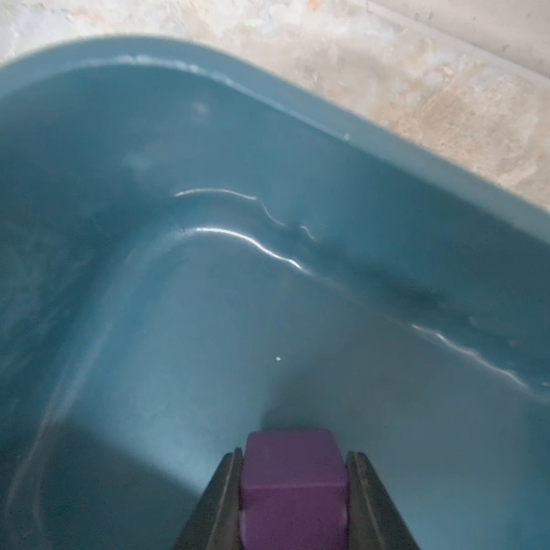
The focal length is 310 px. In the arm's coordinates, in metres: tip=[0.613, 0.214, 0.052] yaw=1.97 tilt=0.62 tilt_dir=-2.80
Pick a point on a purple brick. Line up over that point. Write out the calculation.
Purple brick: at (294, 478)
Spot straight below the gripper: (300, 459)
Gap right in the image ≈ -0.002 m
Gap up in the image ≈ 0.003 m
Image right, in the arm's axes = (cos(yaw), sin(yaw)) = (cos(1.97), sin(1.97)) = (-0.389, 0.921)
Image up, in the arm's axes = (-sin(yaw), cos(yaw)) = (-0.921, -0.389)
Move = gap right * image right + gap up * image up = -0.002 * (-0.389, 0.921) + 0.003 * (-0.921, -0.389) = (-0.002, -0.003) m
New position = tip + move = (0.613, 0.214) + (-0.002, -0.003) = (0.611, 0.211) m
Distance to move = sqrt((-0.002)^2 + (-0.003)^2) = 0.004 m
Lined up already (within 0.02 m)? 0.004 < 0.02, so yes
